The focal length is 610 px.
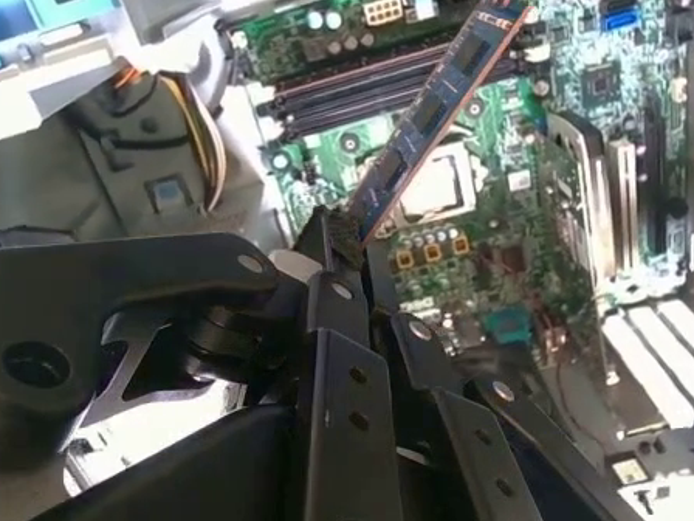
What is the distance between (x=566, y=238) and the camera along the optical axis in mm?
356

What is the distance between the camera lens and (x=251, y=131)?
1.218 ft

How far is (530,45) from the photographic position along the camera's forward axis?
337 mm

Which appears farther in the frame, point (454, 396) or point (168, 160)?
point (168, 160)

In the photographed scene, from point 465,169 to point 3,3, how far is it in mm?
258

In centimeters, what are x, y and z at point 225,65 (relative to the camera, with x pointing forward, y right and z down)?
(35.3, -7.0, -11.2)

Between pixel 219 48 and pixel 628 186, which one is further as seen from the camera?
pixel 628 186

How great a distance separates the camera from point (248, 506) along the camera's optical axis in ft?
0.224

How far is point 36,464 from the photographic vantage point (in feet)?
0.219

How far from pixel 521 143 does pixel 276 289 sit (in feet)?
0.970

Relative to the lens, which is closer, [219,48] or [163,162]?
[219,48]

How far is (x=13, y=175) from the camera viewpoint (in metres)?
0.268

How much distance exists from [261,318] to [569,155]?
252mm

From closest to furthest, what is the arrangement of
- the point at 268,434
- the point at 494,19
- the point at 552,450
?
1. the point at 268,434
2. the point at 552,450
3. the point at 494,19

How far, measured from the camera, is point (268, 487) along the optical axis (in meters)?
0.073

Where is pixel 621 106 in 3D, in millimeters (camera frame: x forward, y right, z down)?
(365, 160, -90)

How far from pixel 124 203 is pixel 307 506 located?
35.9cm

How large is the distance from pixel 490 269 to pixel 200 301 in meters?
0.335

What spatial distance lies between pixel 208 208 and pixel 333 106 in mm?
95

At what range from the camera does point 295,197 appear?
38.3 cm

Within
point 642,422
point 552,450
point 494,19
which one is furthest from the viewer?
point 642,422

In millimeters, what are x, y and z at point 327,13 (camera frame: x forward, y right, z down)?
(332, -11, -133)

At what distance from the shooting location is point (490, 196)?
38.8cm
